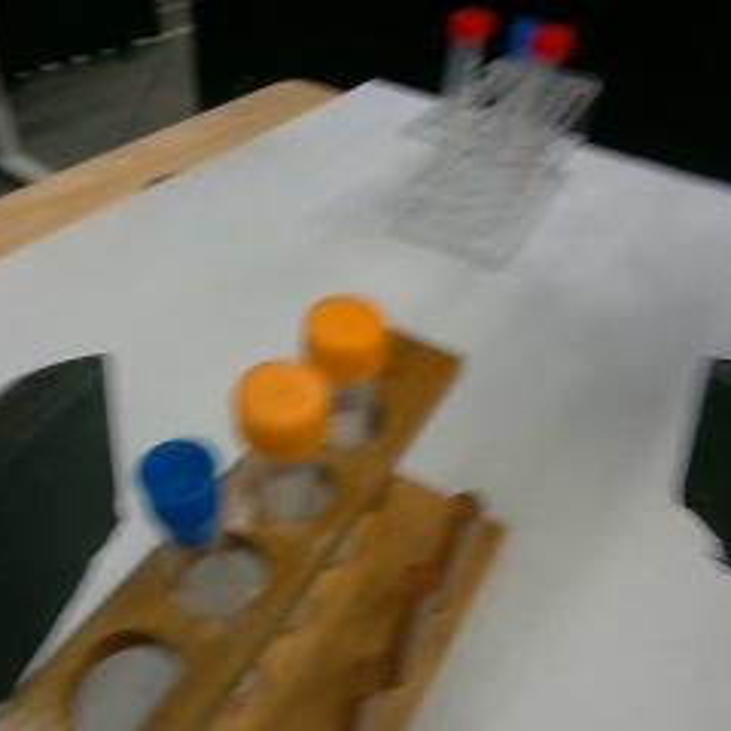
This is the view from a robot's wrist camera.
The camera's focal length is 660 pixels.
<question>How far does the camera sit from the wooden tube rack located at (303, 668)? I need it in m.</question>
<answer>0.208 metres</answer>
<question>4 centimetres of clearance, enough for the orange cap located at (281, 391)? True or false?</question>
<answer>true</answer>
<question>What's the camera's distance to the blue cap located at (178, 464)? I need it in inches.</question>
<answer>5.1 inches</answer>
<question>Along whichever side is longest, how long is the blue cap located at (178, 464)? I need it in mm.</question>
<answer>21 millimetres</answer>
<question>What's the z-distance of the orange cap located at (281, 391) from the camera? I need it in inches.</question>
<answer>5.6 inches</answer>
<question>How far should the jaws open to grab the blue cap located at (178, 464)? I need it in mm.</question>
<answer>12 millimetres</answer>
